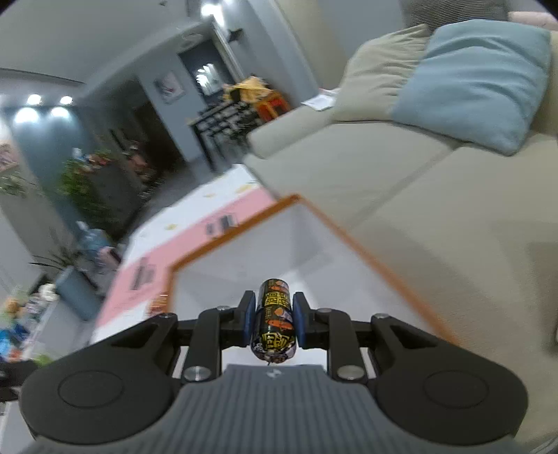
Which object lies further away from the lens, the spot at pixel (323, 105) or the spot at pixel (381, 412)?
the spot at pixel (323, 105)
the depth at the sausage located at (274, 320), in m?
around 0.10m
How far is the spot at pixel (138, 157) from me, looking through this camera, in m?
around 4.74m
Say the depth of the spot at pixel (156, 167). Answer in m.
around 5.11m
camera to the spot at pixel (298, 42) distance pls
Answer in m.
around 2.09m
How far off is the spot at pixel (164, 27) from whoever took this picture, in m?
around 3.00m
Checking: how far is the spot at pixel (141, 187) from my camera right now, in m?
around 4.30m
